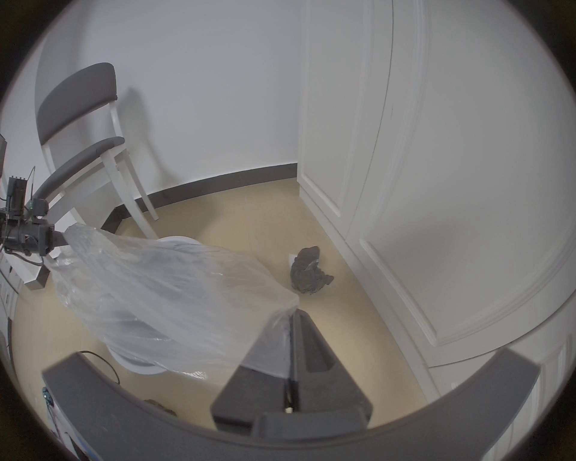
### The spot at (422, 191) and the spot at (262, 166): how much farther off is the second one?
Options: 622 mm | 1160 mm | 2161 mm | 4026 mm
622 mm

### What's the range from the camera to the spot at (319, 105)?
Options: 378 mm | 537 mm
378 mm

### please estimate depth for the spot at (169, 201)
Options: 738 mm | 1623 mm | 153 mm | 336 mm
738 mm

### is the camera less than 400 mm away from the spot at (235, 106)
Options: Yes | No
No

### What is the distance between the camera and the spot at (360, 346)?
Options: 164 mm | 599 mm | 313 mm
313 mm

